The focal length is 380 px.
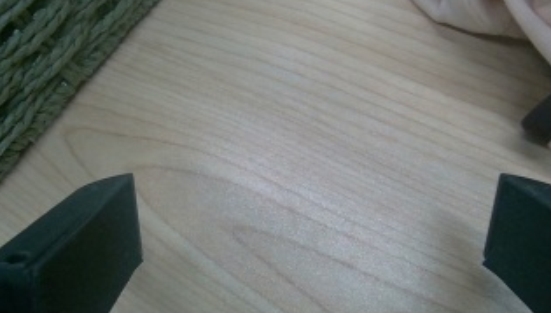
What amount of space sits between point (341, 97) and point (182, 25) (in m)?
0.067

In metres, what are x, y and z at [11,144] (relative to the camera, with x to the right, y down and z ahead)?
(-0.083, -0.004, 0.120)

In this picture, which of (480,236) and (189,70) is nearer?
(480,236)

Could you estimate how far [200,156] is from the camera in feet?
0.408

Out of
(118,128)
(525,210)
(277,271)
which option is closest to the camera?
(525,210)

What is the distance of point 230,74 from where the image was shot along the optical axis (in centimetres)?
13.6

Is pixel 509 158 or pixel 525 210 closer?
pixel 525 210

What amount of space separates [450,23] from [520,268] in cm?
9.4

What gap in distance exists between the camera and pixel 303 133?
0.412ft

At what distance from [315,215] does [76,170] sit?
7.9 cm

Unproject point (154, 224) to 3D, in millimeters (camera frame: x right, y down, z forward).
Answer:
(-37, 21, 116)

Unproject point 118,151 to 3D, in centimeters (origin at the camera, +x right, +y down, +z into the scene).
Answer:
(-5.2, -0.2, 12.7)

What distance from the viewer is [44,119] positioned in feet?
0.416

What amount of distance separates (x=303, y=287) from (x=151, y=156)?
6.4cm

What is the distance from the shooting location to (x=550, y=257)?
2.71 inches

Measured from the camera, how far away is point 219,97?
13.3 centimetres

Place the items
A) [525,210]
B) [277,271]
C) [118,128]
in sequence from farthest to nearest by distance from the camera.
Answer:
1. [118,128]
2. [277,271]
3. [525,210]

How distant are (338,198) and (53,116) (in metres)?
0.099

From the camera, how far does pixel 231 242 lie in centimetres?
11.3

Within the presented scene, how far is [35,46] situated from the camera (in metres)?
0.112

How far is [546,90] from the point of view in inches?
4.97

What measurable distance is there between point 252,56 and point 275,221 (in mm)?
61

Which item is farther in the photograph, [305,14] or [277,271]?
[305,14]
